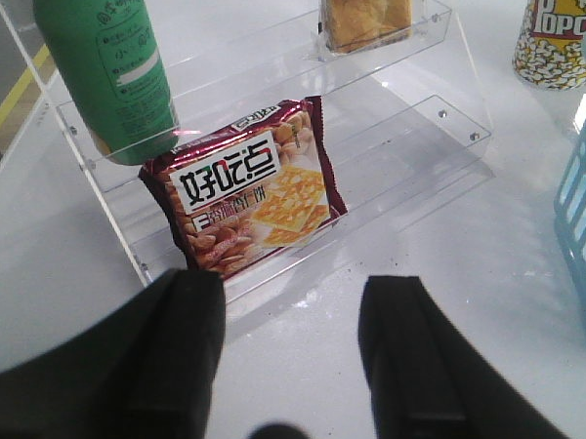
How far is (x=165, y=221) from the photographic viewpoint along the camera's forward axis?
46.0 centimetres

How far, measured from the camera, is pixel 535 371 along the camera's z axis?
0.358 m

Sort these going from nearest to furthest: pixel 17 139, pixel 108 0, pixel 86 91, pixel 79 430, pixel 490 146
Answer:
1. pixel 79 430
2. pixel 108 0
3. pixel 86 91
4. pixel 490 146
5. pixel 17 139

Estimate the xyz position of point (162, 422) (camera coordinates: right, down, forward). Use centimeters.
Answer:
(-2.0, 3.1, 7.6)

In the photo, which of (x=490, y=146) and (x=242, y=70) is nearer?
(x=490, y=146)

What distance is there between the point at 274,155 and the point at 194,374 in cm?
28.7

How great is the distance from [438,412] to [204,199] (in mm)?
287

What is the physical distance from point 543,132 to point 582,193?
0.161m

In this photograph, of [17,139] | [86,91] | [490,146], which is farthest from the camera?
[17,139]

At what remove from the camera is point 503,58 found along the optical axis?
0.595 metres

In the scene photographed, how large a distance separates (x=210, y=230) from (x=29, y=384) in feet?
0.945

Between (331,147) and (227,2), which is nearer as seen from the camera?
(331,147)

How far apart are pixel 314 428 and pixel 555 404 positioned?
0.169 metres

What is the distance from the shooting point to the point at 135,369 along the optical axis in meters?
0.082

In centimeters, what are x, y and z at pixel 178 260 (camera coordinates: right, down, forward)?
(-10.2, 3.7, 43.1)

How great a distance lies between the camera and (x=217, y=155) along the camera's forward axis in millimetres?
336

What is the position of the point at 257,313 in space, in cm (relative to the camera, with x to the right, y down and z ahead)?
(-2.9, 7.7, 39.7)

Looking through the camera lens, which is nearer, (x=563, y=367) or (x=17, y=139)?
(x=563, y=367)

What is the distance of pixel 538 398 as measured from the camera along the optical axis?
1.135 ft

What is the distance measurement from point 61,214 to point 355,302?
0.978 feet

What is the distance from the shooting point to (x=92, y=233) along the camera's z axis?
0.458 meters

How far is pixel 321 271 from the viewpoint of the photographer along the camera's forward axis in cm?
41.8

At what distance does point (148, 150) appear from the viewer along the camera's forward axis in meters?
0.346
